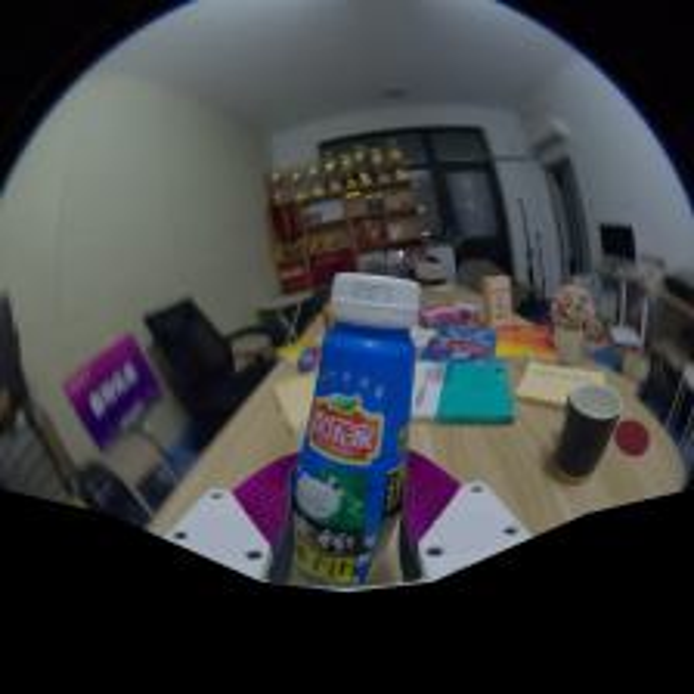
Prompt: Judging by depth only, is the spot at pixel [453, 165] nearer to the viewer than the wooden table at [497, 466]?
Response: No

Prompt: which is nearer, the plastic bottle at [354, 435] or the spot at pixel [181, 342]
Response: It's the plastic bottle at [354, 435].

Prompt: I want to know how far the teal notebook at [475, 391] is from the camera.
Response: It's roughly 44cm from the lens.

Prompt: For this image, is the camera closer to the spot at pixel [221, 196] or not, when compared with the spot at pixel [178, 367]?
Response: No

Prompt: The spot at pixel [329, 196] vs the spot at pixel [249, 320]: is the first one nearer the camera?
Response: No

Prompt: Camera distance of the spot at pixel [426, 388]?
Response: 49cm or so.

